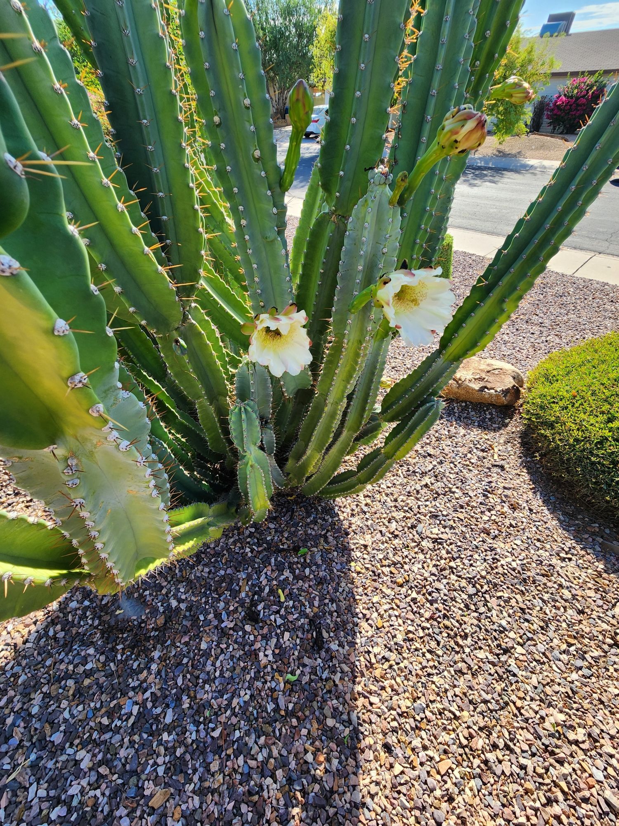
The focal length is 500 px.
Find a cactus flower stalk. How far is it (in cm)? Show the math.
Position in the image: (298, 129)
Edges: (286, 191), (303, 80)
Size in the image = √((303 − 286)² + (191 − 80)²) = 112 px
Physical size ≈ 26.1 cm
Depth = focal length × physical size / size in the image = 500 × 26.1 / 112 = 116.5 cm
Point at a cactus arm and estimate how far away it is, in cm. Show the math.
Position in the image: (346, 326)
Edges: (301, 480), (383, 177)
Size in the image = √((383 − 301)² + (480 − 177)²) = 314 px
Physical size ≈ 76.8 cm
Depth = focal length × physical size / size in the image = 500 × 76.8 / 314 = 122.3 cm
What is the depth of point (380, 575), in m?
1.434
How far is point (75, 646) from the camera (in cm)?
128.5
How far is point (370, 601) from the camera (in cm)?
139.0
